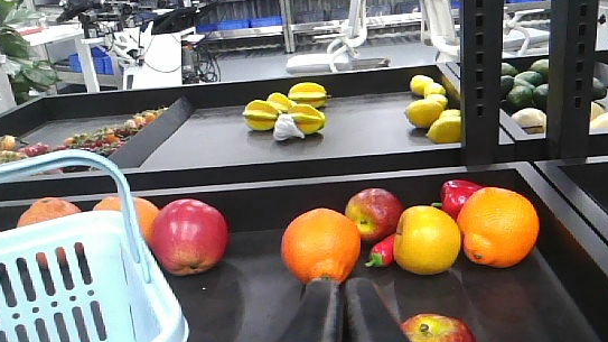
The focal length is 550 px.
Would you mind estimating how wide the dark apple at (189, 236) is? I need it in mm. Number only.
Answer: 91
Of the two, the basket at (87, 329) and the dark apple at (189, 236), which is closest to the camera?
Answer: basket
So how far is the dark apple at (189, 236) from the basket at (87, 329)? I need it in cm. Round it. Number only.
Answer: 16
